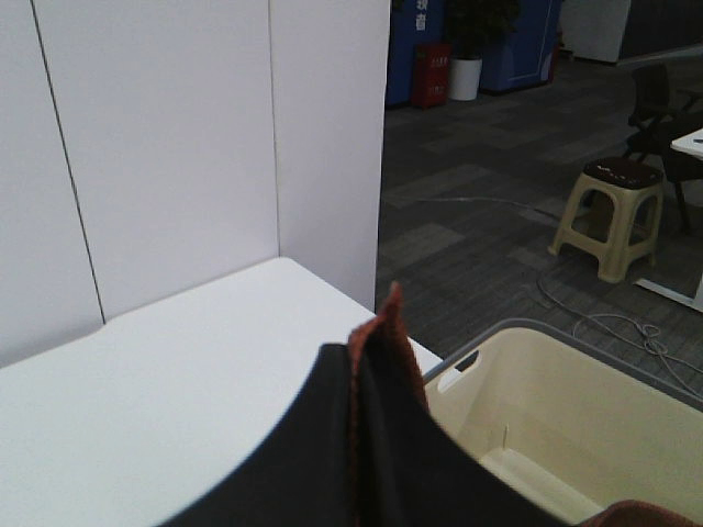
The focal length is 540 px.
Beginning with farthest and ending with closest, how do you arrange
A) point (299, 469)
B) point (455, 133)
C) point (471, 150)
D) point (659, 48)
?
point (659, 48)
point (455, 133)
point (471, 150)
point (299, 469)

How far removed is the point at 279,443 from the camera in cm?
7.8

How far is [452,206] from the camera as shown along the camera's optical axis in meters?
3.269

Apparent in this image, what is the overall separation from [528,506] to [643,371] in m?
0.643

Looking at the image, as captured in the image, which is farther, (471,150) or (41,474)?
(471,150)

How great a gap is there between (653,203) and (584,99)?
11.529ft

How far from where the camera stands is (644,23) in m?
6.512

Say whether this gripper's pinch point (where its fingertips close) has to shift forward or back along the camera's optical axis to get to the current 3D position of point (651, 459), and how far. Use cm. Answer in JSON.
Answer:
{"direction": "forward", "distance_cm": 50.2}

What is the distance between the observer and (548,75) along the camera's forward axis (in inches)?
241.41

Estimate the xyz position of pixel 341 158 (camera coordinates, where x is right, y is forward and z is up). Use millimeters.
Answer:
(-20, 1316, 196)

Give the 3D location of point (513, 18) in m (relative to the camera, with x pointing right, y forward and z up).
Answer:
(1.585, 5.283, 2.140)

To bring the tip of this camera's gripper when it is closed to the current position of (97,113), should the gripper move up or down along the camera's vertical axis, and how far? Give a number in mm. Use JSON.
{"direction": "up", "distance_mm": 233}

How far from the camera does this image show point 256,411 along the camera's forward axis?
0.833 m

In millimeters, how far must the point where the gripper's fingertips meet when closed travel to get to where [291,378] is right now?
807

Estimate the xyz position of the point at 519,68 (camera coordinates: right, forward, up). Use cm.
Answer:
(178.8, 575.7, 180.3)

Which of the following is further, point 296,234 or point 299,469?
point 296,234

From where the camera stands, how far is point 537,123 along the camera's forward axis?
15.983 feet

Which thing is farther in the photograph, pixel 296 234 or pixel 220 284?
pixel 296 234

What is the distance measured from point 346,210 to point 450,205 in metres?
1.972

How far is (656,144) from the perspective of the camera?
105.11 inches

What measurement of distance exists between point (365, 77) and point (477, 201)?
7.204 feet

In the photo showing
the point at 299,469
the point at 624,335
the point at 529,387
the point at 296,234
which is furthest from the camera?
the point at 624,335

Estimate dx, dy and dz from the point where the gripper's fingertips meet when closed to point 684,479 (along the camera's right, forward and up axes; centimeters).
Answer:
(36.9, 48.0, -23.3)

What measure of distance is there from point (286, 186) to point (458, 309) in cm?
133.4

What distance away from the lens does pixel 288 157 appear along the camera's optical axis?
1188 mm

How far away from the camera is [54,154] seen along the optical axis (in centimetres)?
85.6

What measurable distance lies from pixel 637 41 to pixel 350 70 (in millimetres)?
6680
